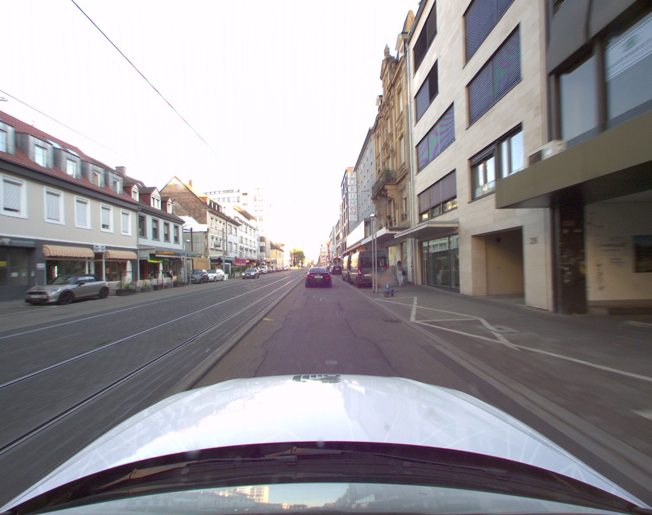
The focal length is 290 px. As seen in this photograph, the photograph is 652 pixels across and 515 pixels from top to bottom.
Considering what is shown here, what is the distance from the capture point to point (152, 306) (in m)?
11.4

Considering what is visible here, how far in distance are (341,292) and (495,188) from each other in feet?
34.8

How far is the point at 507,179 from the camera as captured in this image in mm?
8122

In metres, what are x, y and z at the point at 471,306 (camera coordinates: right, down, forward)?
(4.91, 1.67, 10.15)

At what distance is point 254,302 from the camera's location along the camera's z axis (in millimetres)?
11931

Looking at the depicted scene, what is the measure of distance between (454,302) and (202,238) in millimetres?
40092

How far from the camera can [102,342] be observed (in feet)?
18.6

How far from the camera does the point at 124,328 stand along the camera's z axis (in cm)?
707

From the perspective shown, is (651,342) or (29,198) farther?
(29,198)

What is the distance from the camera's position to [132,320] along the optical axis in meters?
8.25

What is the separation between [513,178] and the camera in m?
7.86

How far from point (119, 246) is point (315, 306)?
21.0m

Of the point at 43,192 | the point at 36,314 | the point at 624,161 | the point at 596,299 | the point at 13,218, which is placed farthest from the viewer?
the point at 43,192

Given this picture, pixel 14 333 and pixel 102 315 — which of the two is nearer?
pixel 14 333

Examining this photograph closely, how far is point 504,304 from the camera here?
10.2 metres

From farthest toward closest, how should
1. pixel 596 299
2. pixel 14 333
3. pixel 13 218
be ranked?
pixel 13 218 > pixel 596 299 > pixel 14 333

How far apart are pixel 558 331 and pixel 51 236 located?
81.3ft

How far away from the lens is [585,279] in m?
8.33

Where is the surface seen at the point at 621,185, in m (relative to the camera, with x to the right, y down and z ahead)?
(7.99, -1.92, 8.41)

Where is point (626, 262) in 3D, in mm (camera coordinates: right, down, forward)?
(8170, 161, 8403)

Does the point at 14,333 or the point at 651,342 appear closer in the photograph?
the point at 651,342

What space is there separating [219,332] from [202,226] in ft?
135

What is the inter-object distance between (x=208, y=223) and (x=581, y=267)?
43917 millimetres
